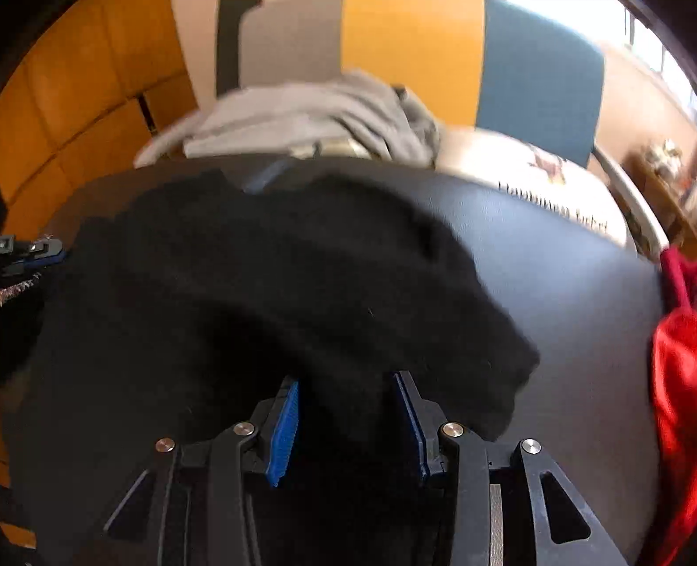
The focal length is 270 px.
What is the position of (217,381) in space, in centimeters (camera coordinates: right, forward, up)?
(-7.1, 12.6, -5.1)

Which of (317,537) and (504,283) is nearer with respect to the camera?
(317,537)

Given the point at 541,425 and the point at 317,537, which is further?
the point at 541,425

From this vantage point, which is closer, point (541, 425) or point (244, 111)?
point (541, 425)

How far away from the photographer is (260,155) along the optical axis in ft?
1.06

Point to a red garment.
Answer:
(677, 372)

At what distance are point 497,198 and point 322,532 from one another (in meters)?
0.31

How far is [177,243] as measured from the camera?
0.634 feet

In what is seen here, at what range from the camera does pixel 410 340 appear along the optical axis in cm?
13.1

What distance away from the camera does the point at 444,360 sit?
0.12 meters

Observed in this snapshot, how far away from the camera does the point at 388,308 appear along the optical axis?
143mm

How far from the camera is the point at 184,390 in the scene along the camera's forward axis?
0.12 metres

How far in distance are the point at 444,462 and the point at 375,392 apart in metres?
0.06

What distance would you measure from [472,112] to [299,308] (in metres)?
0.75

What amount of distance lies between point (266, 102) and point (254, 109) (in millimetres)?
36

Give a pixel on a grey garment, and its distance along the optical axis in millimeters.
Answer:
(312, 117), 510 millimeters

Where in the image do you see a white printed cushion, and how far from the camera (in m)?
(523, 174), 0.422 m

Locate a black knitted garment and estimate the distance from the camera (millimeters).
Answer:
[303,271], 164 millimeters

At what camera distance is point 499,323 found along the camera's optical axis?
13.1 cm

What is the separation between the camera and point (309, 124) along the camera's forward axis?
0.51m

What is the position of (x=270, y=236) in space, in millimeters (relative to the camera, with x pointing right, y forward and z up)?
(-54, 185, 33)
